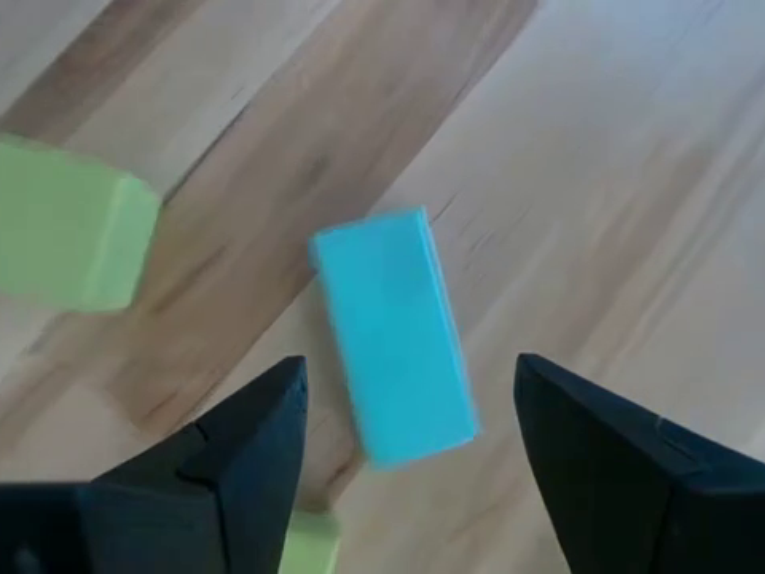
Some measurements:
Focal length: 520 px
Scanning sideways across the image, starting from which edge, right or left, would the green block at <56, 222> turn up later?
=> right
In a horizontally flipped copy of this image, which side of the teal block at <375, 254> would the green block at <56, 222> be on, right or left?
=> right
